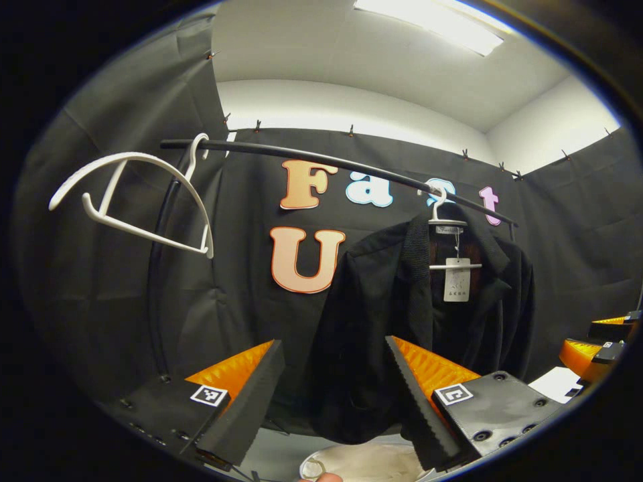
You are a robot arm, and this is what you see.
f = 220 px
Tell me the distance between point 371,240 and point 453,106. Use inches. 100.9 in
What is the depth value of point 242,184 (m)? 1.002 m
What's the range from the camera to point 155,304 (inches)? 7.9 in
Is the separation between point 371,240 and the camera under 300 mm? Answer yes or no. no
